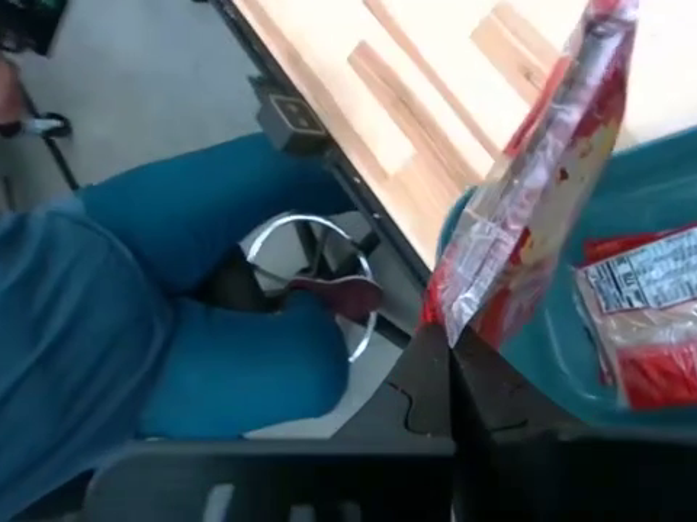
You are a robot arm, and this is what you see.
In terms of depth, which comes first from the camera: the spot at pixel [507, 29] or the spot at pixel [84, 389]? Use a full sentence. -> The nearer to the camera, of the spot at pixel [507, 29] and the spot at pixel [84, 389], is the spot at pixel [507, 29].
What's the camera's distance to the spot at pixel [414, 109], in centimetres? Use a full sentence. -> Along the camera's viewing axis, the spot at pixel [414, 109] is 39cm out.
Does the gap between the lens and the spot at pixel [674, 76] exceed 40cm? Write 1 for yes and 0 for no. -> 0
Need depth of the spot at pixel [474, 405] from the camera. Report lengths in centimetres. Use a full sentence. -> In camera coordinates, the spot at pixel [474, 405] has a depth of 7cm.
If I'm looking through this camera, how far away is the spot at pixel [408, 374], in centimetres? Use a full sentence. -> Relative to the camera, the spot at pixel [408, 374] sits at a depth of 8cm.
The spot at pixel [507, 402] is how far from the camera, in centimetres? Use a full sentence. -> In camera coordinates, the spot at pixel [507, 402] has a depth of 7cm.
